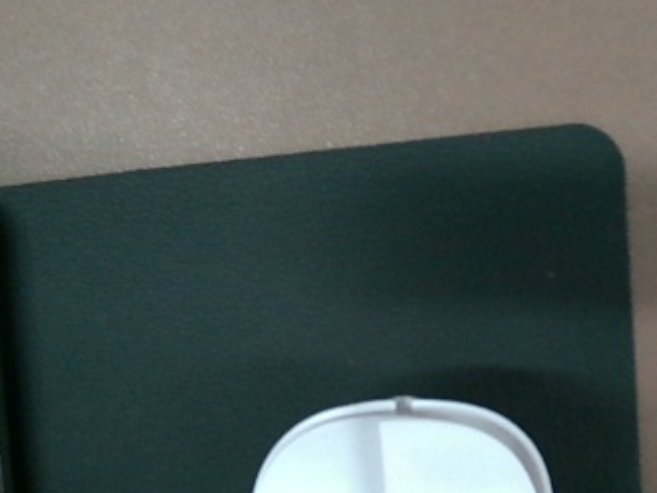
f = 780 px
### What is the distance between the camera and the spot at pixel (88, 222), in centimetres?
18.7

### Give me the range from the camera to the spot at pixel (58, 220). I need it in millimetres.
189

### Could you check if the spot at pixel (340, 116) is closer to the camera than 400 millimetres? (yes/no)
yes

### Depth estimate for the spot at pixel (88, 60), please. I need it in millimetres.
186

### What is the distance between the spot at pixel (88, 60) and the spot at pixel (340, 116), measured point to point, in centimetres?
5.7

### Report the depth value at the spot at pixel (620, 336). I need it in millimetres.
168

